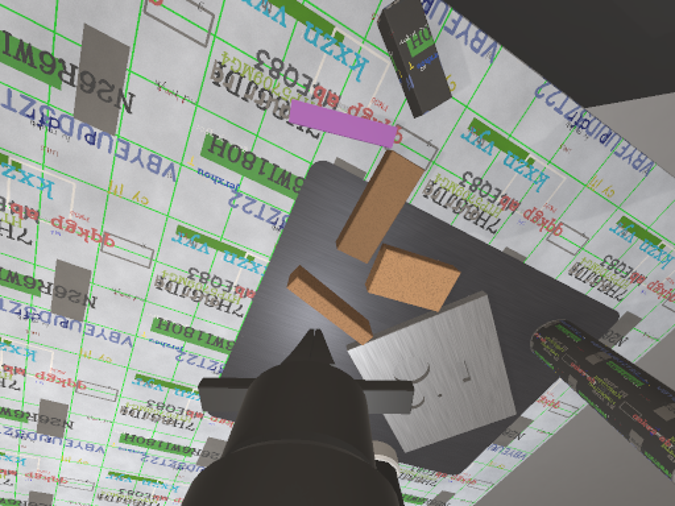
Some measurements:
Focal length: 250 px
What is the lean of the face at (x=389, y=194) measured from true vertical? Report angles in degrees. 90°
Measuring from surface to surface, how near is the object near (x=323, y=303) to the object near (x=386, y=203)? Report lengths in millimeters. 40 mm
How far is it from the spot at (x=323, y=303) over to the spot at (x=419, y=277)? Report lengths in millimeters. 92 mm
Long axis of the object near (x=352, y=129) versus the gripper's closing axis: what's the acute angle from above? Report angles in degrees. 11°
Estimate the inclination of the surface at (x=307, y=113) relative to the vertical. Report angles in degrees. 90°
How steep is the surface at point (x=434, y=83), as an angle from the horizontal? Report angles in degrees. 0°
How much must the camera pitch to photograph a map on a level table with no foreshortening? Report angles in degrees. 22°
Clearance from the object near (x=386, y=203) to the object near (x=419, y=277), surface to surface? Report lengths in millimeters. 10 mm
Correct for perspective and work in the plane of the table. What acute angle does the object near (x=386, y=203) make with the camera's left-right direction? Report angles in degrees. 62°
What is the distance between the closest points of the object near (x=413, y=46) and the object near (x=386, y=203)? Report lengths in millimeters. 30 mm
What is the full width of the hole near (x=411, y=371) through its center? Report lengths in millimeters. 42 mm
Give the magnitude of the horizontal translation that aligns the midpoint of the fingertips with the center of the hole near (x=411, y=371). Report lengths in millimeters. 160 mm
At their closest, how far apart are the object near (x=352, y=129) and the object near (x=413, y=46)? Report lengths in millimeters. 16 mm
